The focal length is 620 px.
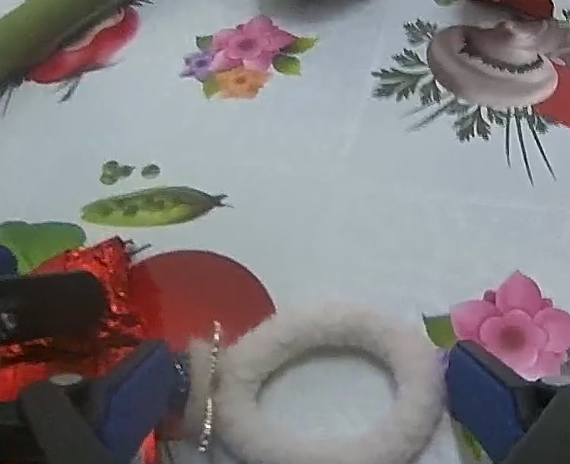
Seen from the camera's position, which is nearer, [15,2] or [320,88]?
[320,88]

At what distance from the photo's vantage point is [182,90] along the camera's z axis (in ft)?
0.883

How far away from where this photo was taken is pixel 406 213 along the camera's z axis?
0.211 metres

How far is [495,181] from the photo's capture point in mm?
210

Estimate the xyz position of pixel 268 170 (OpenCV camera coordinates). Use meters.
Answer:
(-0.006, -0.023, 0.234)

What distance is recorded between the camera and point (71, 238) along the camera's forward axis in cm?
23.2

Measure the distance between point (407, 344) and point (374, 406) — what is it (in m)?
0.021

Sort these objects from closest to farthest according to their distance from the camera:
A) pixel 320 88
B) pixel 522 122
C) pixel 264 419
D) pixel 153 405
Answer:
pixel 153 405 → pixel 264 419 → pixel 522 122 → pixel 320 88

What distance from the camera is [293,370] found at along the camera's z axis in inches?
7.34

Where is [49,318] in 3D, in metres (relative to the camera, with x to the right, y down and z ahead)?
(-0.063, 0.024, 0.158)

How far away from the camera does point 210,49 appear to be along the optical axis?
28.2 cm

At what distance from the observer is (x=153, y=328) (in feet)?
0.653

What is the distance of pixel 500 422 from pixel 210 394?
0.100 m

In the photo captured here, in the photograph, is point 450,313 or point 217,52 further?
point 217,52

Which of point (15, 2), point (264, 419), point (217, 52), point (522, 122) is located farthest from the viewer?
point (15, 2)

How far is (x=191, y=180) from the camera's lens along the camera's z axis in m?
0.238

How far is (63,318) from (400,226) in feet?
0.372

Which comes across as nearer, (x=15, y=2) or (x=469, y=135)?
(x=469, y=135)

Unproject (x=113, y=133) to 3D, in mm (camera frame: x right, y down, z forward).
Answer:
(-75, -43, 262)

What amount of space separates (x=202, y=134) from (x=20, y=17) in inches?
5.36

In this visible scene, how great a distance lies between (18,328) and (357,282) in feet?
0.346

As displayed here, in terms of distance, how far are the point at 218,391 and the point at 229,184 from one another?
3.27 inches

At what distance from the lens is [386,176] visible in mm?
221
